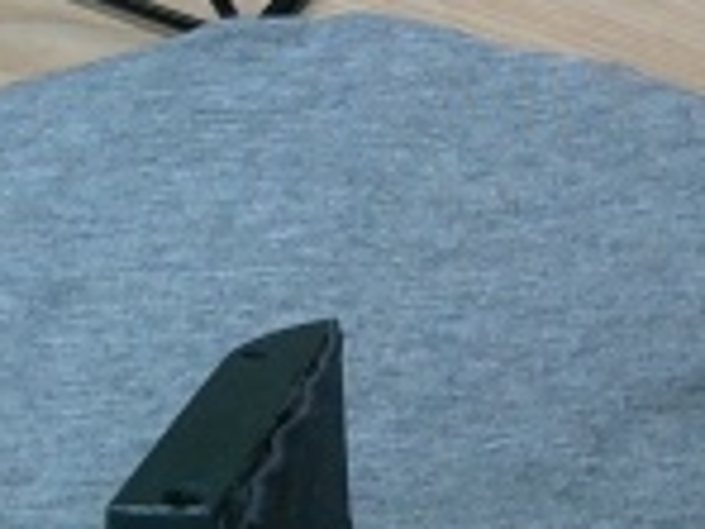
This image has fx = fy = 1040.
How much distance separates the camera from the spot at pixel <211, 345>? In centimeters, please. approx. 17 centimetres
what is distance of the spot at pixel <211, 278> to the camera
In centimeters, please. approx. 17 centimetres
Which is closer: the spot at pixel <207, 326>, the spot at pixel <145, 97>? the spot at pixel <207, 326>
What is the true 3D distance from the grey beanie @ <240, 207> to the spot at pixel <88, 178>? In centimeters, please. approx. 3 centimetres
